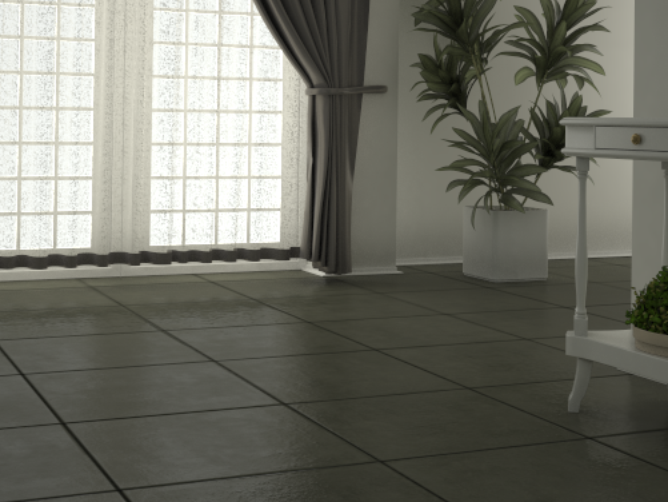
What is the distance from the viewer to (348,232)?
5.87 m

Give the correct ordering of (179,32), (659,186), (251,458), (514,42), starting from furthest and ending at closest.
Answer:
(514,42), (179,32), (659,186), (251,458)

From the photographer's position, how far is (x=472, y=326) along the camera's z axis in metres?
4.64

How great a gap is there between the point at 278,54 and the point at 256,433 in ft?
10.2

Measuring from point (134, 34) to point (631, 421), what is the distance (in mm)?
3194

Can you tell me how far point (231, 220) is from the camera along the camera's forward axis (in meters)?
5.70

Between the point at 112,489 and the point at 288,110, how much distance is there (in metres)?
3.43

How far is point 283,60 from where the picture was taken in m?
5.77

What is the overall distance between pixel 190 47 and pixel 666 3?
261cm

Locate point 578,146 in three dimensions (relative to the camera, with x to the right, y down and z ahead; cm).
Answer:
(66, -28, 320)

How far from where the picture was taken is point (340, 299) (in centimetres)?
525

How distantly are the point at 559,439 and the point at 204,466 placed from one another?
90 centimetres

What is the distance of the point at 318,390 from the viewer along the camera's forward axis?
350 cm

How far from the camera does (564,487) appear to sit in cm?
264

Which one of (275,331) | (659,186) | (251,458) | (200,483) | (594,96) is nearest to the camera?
(200,483)

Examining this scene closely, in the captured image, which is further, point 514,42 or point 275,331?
point 514,42

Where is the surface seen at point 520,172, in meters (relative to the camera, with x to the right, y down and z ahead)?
(0.91, -0.38, 5.78)

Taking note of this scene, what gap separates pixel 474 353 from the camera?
4106 millimetres

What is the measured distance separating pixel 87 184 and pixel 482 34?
6.65 feet

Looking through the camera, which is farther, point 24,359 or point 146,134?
point 146,134

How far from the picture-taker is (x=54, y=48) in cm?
525

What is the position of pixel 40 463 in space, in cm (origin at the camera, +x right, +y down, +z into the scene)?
(-66, 48, 272)

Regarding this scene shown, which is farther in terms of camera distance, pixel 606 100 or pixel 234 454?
pixel 606 100
